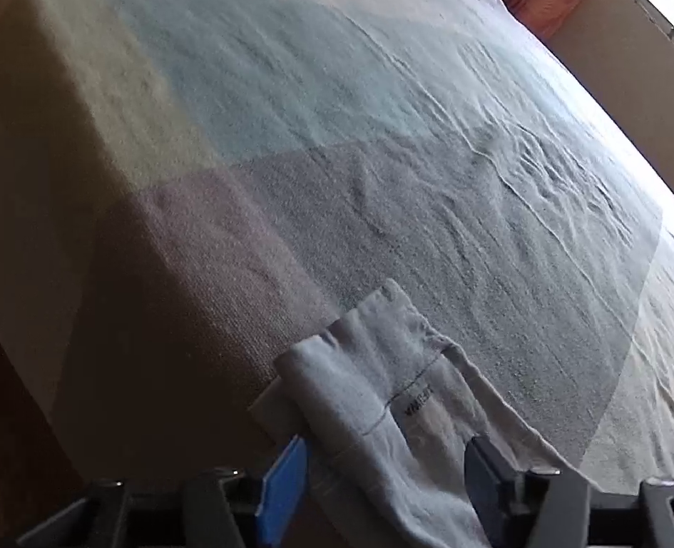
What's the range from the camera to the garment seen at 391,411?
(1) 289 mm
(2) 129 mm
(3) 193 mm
(3) 193 mm
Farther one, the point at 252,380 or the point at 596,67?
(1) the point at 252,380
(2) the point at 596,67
(2) the point at 596,67
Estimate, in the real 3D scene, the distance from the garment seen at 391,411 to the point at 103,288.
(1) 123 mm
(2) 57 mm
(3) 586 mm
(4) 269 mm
(1) 123 mm
